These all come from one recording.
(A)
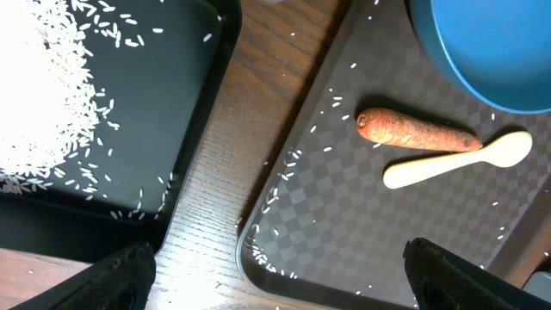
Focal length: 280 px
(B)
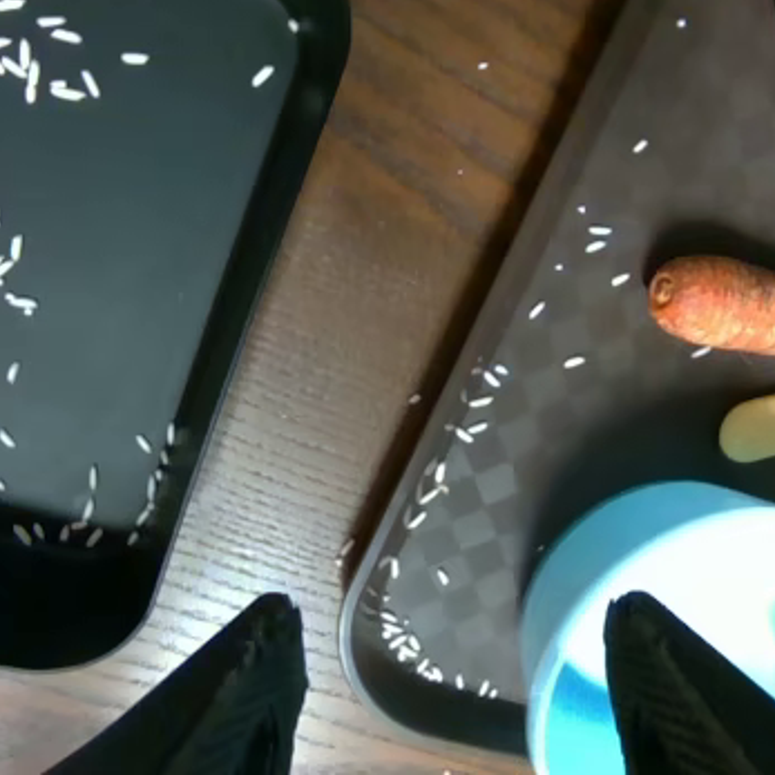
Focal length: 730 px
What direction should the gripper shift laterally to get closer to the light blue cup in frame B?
right
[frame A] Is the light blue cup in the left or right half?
right
